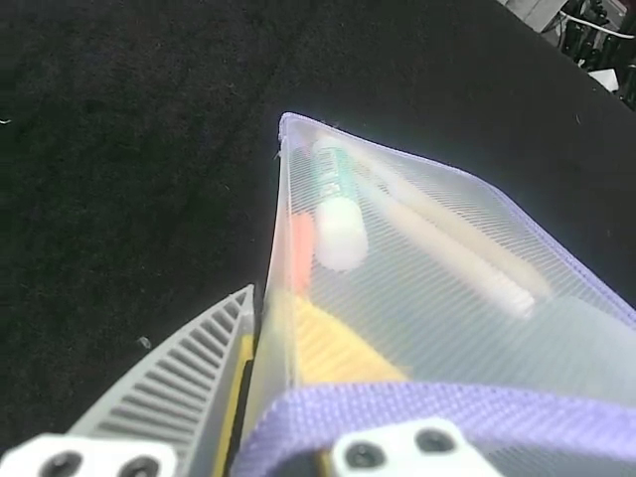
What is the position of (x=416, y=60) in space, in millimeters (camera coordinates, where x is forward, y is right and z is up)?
(285, 69, 108)

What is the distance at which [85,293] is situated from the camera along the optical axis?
0.716 ft

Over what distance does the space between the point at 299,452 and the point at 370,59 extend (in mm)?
249

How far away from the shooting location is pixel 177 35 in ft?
0.811

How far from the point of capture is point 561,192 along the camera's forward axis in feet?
0.992

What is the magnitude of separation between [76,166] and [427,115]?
20.2 cm

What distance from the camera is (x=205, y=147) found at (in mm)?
242

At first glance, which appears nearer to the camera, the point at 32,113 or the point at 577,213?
the point at 32,113

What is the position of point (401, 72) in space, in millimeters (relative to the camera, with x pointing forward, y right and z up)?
(281, 59, 100)

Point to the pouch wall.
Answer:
[437, 287]

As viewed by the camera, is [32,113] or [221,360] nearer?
[221,360]

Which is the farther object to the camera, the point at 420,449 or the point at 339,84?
the point at 339,84

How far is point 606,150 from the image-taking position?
317 millimetres

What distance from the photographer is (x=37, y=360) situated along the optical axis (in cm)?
21.0

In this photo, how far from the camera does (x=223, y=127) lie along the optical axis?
0.246m

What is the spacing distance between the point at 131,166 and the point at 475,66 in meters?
0.223

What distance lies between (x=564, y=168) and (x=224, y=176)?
22.7cm

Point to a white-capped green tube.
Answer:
(336, 214)

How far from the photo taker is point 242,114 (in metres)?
0.250

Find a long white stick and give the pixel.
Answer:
[466,264]
